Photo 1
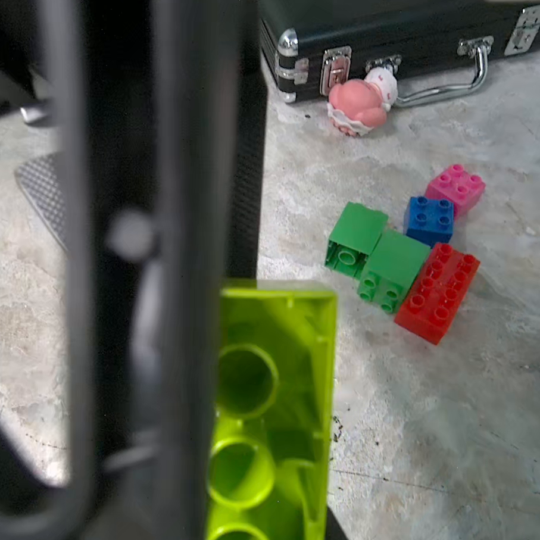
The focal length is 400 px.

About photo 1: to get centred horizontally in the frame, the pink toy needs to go left.
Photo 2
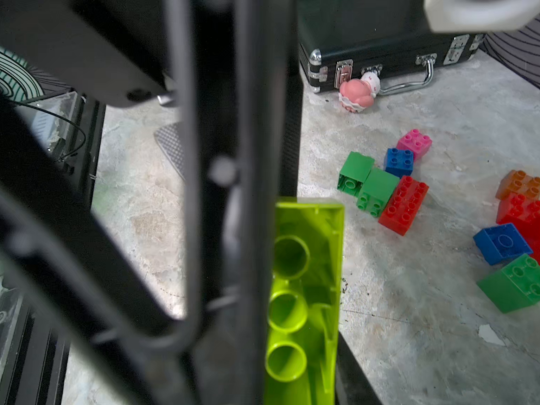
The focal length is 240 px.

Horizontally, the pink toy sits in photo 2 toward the right.
